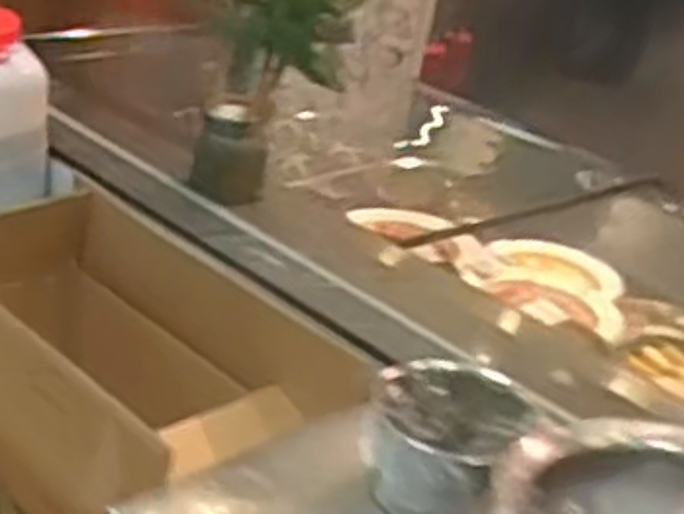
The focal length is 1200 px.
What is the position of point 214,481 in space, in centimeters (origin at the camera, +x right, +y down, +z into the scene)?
(-12.8, 22.7, 119.7)

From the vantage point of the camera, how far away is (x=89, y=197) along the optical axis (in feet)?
5.577

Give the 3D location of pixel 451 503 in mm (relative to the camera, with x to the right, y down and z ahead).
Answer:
(100, 228, 1122)

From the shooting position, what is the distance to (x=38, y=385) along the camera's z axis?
51.14 inches

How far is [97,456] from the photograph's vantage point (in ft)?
4.017

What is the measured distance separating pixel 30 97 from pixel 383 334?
64.2cm

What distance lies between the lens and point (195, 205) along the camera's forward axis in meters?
1.625

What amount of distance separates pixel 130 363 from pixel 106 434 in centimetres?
53.1

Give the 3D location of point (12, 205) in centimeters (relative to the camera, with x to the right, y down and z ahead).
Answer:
(-49.4, -8.1, 176.7)

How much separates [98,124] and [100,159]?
401mm

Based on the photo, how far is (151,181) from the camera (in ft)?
5.530

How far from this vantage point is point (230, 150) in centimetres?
170.5

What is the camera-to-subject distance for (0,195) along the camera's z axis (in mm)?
1753

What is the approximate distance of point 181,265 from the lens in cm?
162.6

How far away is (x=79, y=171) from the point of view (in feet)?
5.759
